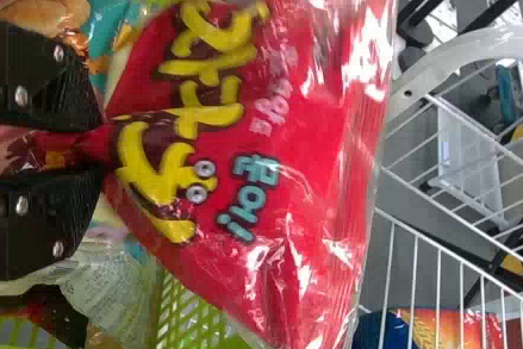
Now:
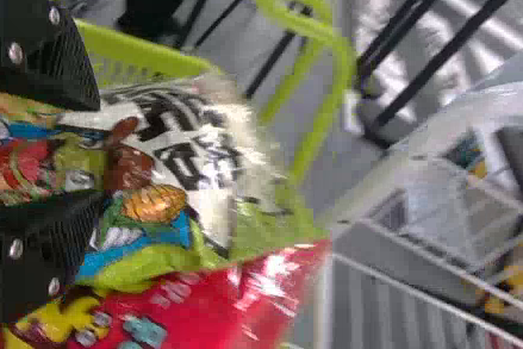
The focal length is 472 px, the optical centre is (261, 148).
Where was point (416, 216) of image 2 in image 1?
[446, 169]
